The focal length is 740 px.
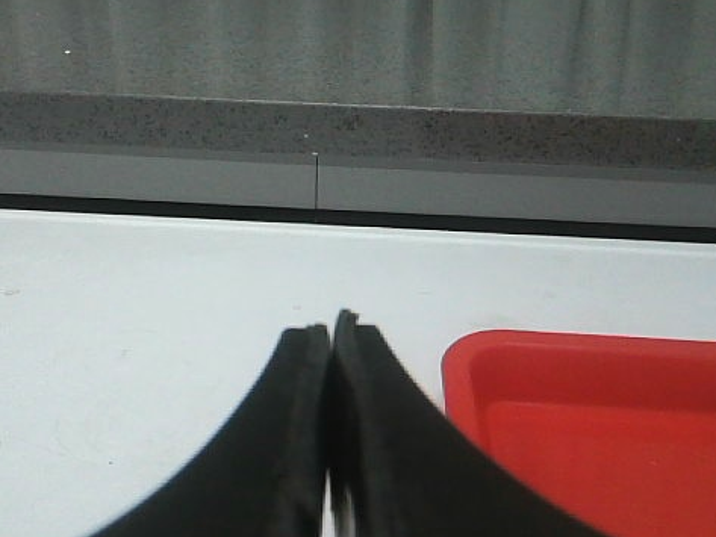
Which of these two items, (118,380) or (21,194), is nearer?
(118,380)

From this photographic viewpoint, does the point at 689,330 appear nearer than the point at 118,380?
No

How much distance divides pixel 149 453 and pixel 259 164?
254 millimetres

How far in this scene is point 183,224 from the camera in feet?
1.837

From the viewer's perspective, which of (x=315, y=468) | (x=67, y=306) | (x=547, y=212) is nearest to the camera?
(x=315, y=468)

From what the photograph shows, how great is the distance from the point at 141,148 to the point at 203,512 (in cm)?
51.0

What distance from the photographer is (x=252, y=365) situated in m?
0.420

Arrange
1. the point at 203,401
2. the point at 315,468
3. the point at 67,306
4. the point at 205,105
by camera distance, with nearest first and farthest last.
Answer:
the point at 315,468 < the point at 203,401 < the point at 67,306 < the point at 205,105

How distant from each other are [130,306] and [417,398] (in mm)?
396

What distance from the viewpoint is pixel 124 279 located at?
491mm

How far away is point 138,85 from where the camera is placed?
1.772 feet

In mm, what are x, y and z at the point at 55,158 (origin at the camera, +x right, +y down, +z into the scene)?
(-230, -84, 553)

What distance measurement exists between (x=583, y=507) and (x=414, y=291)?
0.612ft

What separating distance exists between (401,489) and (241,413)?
2.7 cm

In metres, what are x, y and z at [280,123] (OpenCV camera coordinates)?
(-0.056, -0.105, 0.526)

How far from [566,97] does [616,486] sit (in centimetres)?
30.1

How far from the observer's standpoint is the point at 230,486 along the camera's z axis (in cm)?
7.6

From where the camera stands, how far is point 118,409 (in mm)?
384

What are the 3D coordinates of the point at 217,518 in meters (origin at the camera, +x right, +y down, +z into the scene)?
(-0.013, 0.023, 0.070)

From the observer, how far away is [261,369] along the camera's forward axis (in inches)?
16.52

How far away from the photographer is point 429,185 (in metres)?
0.558

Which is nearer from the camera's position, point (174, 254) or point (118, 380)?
point (118, 380)

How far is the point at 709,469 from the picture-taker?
366 millimetres
